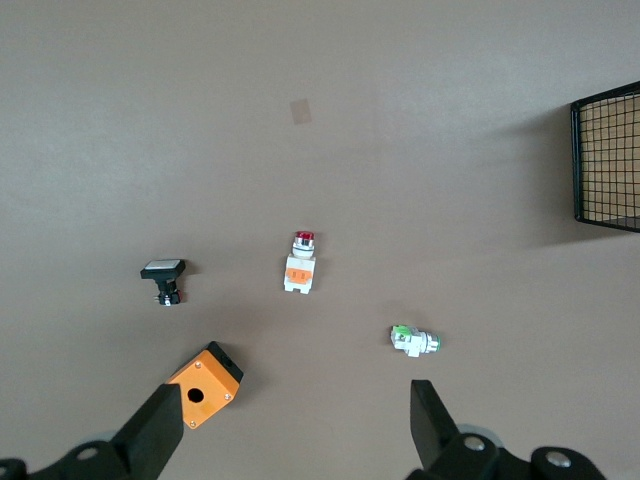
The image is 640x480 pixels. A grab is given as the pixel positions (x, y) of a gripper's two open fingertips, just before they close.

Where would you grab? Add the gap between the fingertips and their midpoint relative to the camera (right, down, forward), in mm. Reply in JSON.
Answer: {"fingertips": [[280, 257], [322, 264]], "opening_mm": 57, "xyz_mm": [-30, 23, 532]}

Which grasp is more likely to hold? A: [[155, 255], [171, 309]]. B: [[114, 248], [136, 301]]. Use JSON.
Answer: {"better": "A", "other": "misses"}

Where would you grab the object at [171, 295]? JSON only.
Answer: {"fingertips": [[134, 273], [198, 275]]}

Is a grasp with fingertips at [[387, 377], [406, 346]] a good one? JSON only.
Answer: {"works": false, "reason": "finger_hits_object"}

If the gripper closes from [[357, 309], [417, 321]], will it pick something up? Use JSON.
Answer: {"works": false, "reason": "slips"}

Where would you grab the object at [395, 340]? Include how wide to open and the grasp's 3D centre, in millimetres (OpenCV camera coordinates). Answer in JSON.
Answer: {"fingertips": [[407, 359], [415, 314]], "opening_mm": 69, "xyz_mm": [126, 132, 548]}

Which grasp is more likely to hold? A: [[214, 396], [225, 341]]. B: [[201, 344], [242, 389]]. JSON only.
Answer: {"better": "B", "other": "finger_hits_object"}

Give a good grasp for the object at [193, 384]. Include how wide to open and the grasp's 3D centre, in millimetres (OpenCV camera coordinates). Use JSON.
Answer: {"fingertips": [[186, 383], [246, 377]], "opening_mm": 86, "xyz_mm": [-148, 189, 536]}

